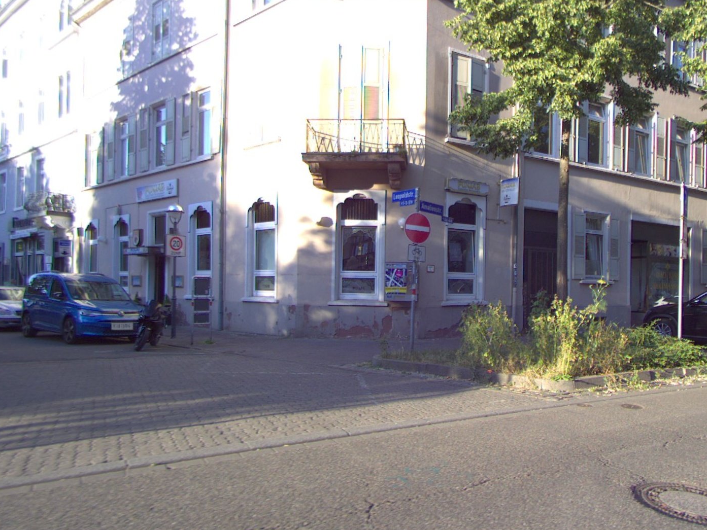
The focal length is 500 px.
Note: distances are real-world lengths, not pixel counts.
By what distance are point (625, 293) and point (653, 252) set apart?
2.35 m

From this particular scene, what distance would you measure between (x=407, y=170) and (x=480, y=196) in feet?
8.41

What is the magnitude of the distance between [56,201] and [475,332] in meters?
24.4

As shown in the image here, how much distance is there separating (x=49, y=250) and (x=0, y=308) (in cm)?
786

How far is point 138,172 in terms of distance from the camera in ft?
66.9

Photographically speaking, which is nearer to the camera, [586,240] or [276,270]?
[276,270]

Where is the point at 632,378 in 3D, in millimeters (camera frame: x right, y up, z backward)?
(4540, -1771, -7724)

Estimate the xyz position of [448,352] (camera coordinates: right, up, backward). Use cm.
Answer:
(192, -169, -987)

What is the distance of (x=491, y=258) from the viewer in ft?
49.7

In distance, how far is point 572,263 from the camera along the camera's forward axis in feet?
54.5

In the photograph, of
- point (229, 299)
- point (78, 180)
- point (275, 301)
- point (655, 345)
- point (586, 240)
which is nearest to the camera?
point (655, 345)

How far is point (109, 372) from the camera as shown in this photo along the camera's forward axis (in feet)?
27.9

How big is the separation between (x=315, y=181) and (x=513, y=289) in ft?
22.8

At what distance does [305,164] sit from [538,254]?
327 inches

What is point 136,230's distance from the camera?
62.4 ft

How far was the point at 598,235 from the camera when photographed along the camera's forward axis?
17600 millimetres

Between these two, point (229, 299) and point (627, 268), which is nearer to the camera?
point (229, 299)

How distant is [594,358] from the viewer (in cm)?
812

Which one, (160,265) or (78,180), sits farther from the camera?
(78,180)

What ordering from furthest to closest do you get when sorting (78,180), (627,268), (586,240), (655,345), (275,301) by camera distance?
1. (78,180)
2. (627,268)
3. (586,240)
4. (275,301)
5. (655,345)

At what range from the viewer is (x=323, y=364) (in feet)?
30.7

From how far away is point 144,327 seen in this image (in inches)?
465

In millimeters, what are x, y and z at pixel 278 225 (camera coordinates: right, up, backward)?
(-2152, 1091, -14844)
